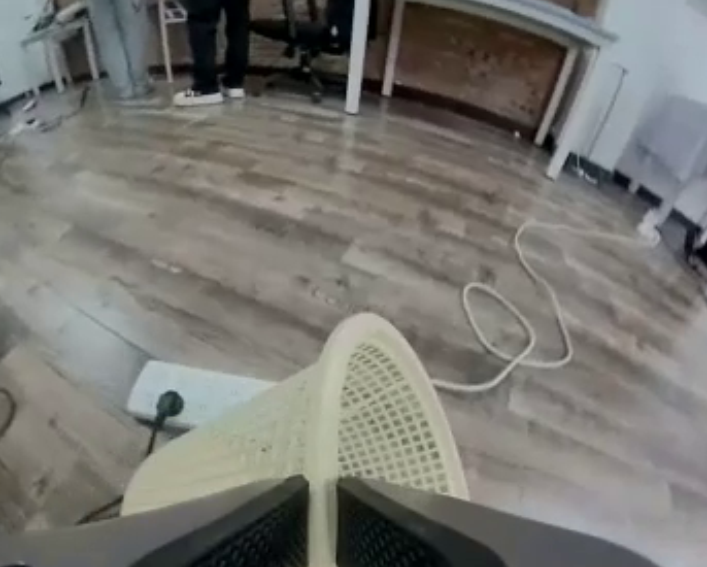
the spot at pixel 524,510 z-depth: 36.9 centimeters
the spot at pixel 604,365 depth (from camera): 61.4 centimeters
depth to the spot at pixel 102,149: 108.6 centimeters
